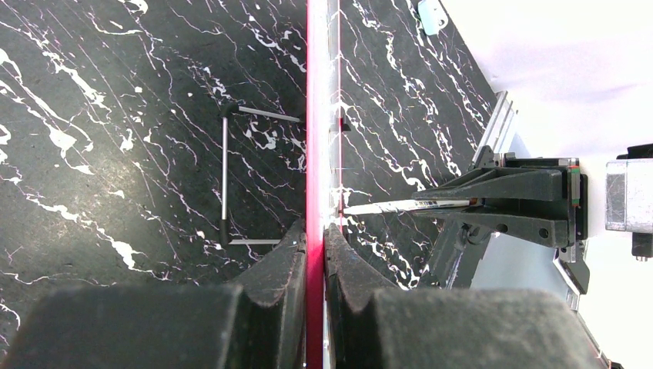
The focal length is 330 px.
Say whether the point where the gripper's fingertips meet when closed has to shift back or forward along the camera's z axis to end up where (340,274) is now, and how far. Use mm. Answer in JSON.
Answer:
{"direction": "back", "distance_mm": 64}

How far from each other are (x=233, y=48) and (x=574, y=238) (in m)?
0.377

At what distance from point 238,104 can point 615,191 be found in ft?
1.114

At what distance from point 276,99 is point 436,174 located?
1.053ft

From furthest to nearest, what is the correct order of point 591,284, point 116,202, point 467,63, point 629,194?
point 591,284, point 467,63, point 116,202, point 629,194

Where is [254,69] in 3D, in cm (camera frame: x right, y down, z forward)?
(-7.9, -14.1, 39.6)

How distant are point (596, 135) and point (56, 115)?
988 mm

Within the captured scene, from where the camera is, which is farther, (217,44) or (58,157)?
(217,44)

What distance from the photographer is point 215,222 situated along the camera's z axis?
344mm

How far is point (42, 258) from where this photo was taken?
259 millimetres

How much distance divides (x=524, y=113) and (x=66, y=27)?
880mm

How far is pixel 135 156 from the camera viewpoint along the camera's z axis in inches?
12.10

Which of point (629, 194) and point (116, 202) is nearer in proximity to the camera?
point (629, 194)

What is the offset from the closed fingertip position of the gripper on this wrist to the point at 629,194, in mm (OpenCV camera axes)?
(190, -14, 49)

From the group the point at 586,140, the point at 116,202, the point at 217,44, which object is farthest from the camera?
the point at 586,140

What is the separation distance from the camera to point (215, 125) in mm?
358

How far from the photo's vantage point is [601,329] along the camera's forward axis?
87.5 centimetres

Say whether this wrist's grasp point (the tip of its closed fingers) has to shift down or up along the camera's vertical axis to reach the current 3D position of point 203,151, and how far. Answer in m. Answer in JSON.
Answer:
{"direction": "up", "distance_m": 0.056}

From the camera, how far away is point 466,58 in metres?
0.702

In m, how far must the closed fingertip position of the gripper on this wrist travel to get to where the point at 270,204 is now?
0.241

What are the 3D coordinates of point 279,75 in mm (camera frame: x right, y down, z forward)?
(-51, -140, 415)

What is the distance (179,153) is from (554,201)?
13.11 inches

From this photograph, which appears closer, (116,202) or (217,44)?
(116,202)

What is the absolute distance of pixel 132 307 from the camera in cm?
3.4

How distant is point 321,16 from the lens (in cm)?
13.7

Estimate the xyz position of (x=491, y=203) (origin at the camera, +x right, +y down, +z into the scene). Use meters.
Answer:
(0.158, 0.014, 0.305)

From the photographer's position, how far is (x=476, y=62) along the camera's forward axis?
72.6cm
